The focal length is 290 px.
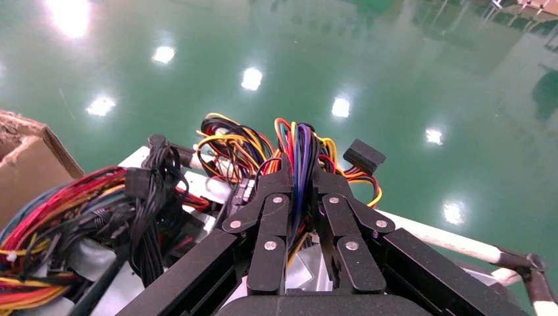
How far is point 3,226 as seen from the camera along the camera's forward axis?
11.58 inches

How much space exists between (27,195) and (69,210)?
0.277 feet

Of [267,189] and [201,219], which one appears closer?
[267,189]

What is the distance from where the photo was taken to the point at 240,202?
0.318 m

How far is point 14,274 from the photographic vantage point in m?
0.235

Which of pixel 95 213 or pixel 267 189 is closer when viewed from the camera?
pixel 267 189

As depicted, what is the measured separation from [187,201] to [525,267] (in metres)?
0.536

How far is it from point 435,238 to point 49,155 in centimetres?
54.8

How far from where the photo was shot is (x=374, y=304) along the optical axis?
0.065 m

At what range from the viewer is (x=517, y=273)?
0.473 metres

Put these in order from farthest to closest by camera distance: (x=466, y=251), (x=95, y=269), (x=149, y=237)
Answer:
(x=466, y=251) → (x=95, y=269) → (x=149, y=237)

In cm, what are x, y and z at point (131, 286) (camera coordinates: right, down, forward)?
(-14.1, 11.7, 26.7)

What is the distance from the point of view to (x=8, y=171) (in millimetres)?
285

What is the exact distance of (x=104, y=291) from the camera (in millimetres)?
269

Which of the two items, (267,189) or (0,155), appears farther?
(0,155)

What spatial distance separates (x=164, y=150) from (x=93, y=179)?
10.2 centimetres

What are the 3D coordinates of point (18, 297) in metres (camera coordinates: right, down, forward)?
(-0.208, 0.108, 0.226)

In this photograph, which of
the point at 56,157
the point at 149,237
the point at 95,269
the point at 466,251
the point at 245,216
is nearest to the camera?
the point at 245,216

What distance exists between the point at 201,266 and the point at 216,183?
0.288 metres

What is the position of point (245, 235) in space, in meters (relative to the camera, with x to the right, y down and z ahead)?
(-0.012, 0.026, 0.101)

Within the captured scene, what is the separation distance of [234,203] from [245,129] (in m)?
0.087

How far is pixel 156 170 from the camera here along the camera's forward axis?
200mm

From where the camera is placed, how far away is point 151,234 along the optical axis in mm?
207
